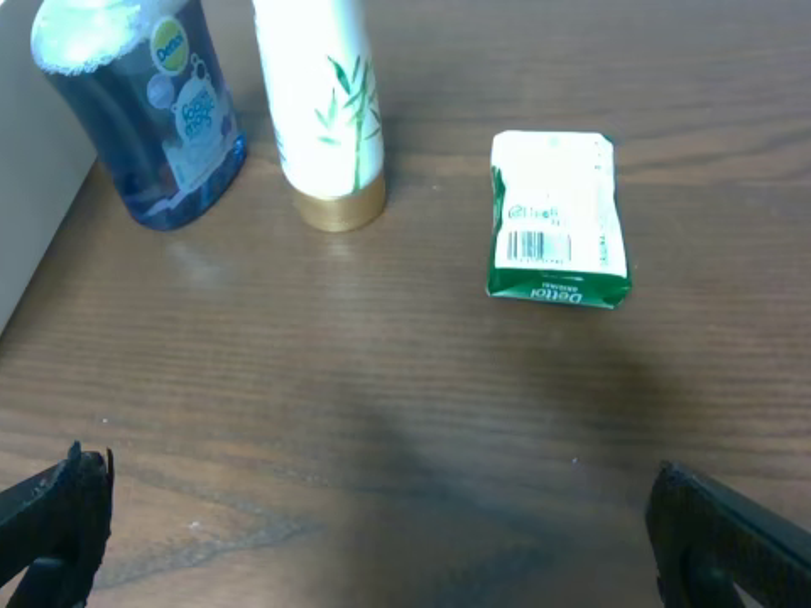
how far from the blue bottle seen at (124, 56) are the gripper tips right now
1: 20 cm 2: 11 cm 3: 3 cm 4: 6 cm
1

